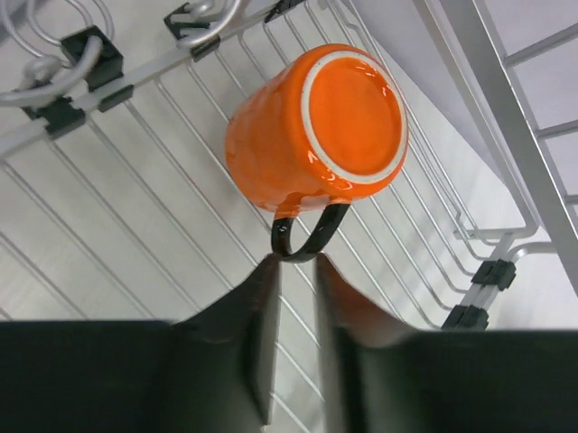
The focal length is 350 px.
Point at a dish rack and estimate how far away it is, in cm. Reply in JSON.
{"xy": [127, 221], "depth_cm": 24.1}
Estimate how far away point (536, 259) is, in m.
0.506
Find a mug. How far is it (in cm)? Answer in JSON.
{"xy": [318, 139], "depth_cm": 17.0}
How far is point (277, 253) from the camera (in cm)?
22.6
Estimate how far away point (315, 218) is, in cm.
31.2
